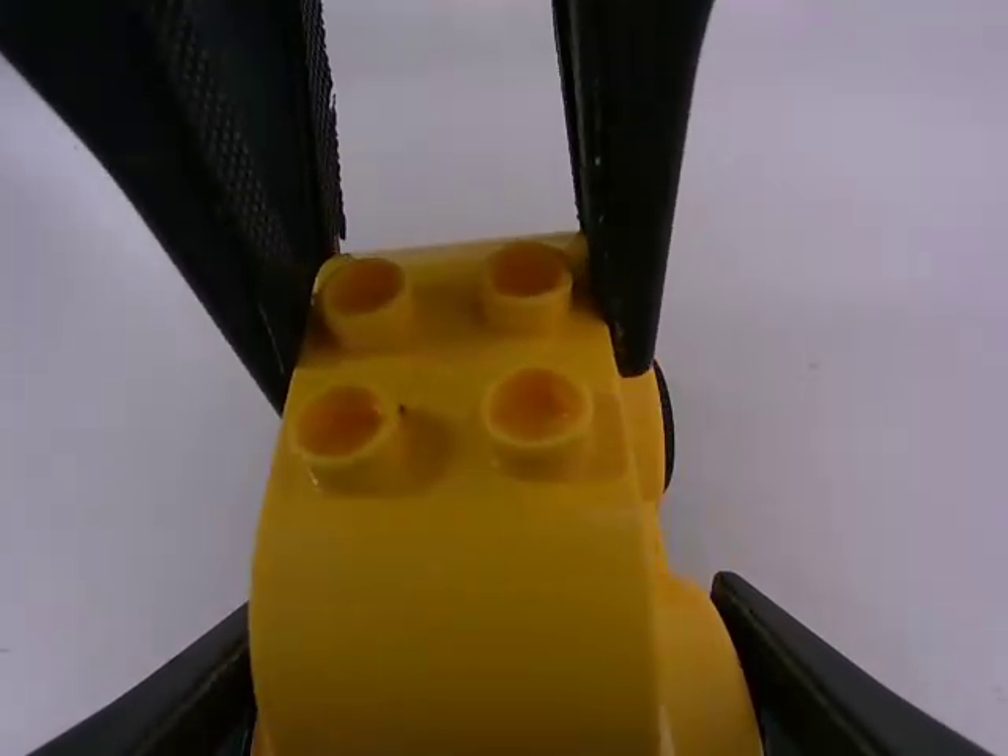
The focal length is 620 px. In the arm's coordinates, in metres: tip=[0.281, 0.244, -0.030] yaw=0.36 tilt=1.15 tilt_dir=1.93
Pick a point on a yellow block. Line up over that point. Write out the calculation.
Yellow block: at (460, 581)
Spot straight below the gripper: (510, 611)
Offset right in the picture ≈ -0.003 m
Offset up in the picture ≈ -0.015 m, after correcting for the viewing angle (in raw pixels, the point is above the landing spot)
Picture right, in the arm's axes = (cos(yaw), sin(yaw)) = (cos(0.36), sin(0.36)) = (0.936, 0.352)
Picture up, in the arm's axes = (-sin(yaw), cos(yaw)) = (-0.352, 0.936)
Move = offset right × picture right + offset up × picture up = -0.003 × (0.936, 0.352) + (-0.015) × (-0.352, 0.936) = (0.002, -0.015) m
New position = tip + move = (0.281, 0.244) + (0.002, -0.015) = (0.283, 0.229) m
Length of the move = √(0.002² + (-0.015)²) = 0.015 m
Already lined up (within 0.02 m)? 0.015 < 0.02, so yes
